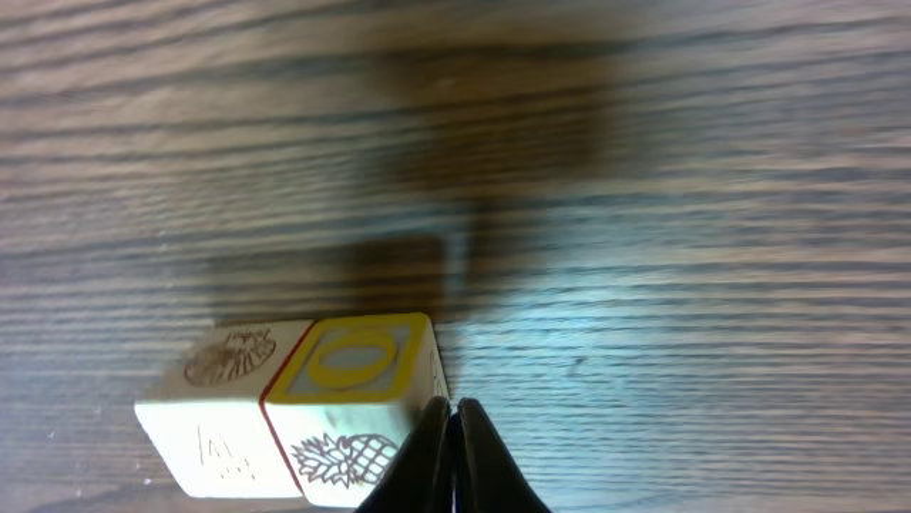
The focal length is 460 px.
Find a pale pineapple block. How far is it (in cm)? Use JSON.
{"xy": [359, 382], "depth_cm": 9.4}
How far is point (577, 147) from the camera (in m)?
0.09
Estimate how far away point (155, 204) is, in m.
0.11
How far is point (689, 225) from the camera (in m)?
0.10
